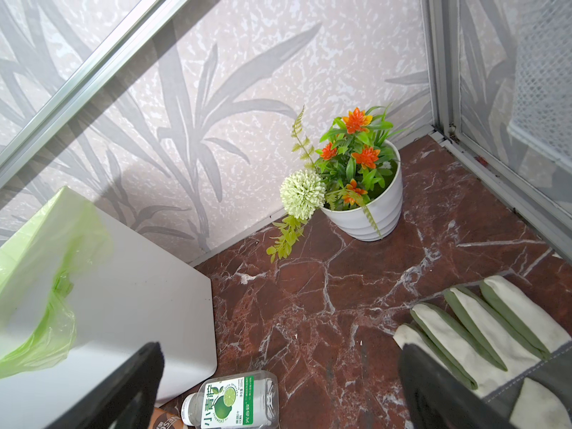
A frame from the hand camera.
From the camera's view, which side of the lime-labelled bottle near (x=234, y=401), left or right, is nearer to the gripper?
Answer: Right
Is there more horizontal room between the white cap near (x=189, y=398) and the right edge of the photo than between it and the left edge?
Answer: Yes
